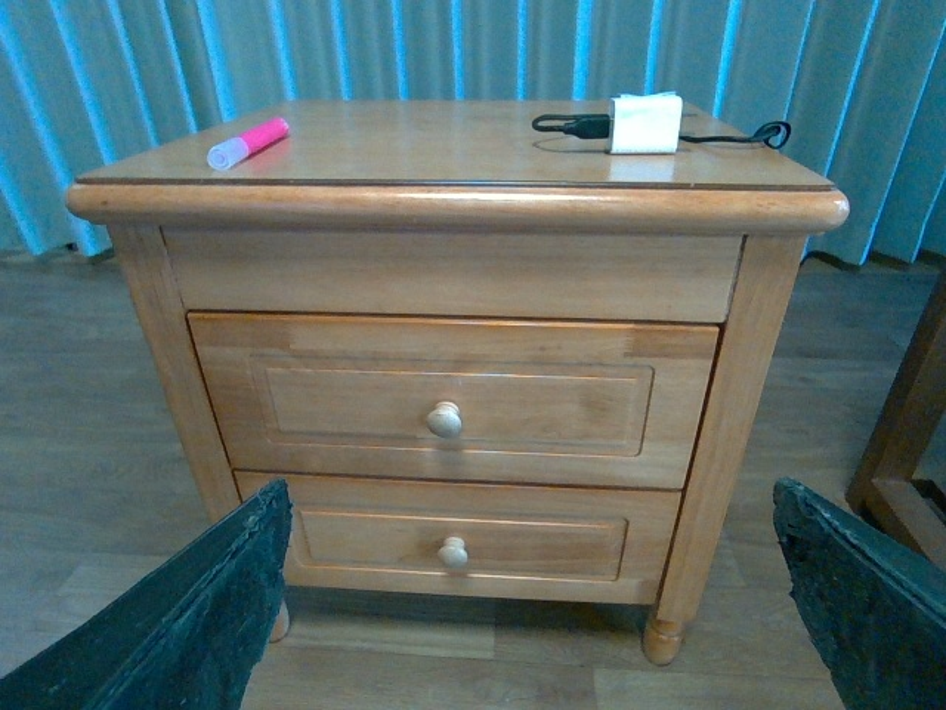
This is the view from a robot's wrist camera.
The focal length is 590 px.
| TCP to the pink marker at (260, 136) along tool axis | 0.381 meters |
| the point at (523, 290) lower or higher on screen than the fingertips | higher |
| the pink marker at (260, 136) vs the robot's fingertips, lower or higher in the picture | higher |
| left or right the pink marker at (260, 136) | left |
